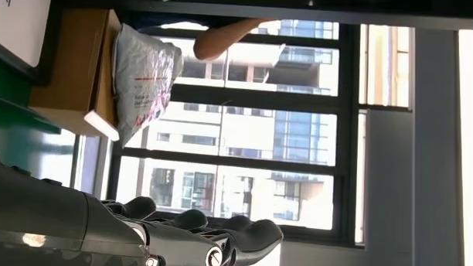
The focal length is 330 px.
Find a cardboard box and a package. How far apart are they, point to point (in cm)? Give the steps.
Cardboard box: pixel (76, 103), depth ≈ 59.9 cm
Package: pixel (148, 63), depth ≈ 69.5 cm
Difference across the image ≈ 15.1 cm
Depth difference = 69.5 - 59.9 = 9.6 cm
Distance = √(difference across the image² + depth difference²) = √(15.1² + 9.6²) = 17.9 cm
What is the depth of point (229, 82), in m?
3.47
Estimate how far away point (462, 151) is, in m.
2.05
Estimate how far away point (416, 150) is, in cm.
272.7
